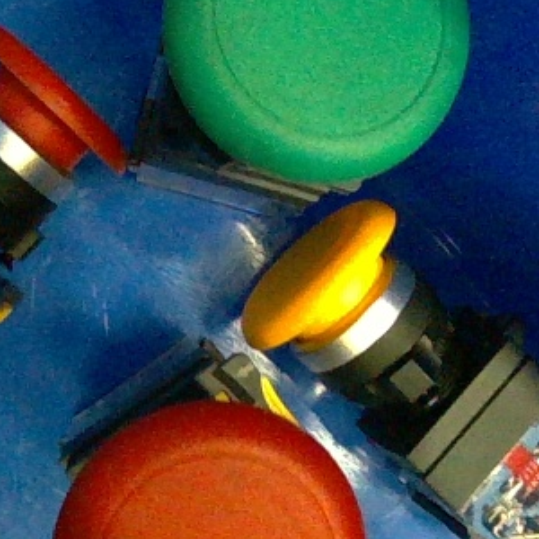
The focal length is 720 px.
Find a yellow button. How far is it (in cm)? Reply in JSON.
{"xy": [333, 272], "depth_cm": 12.6}
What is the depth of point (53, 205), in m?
0.134
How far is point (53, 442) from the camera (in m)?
0.154
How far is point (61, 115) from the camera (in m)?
0.119
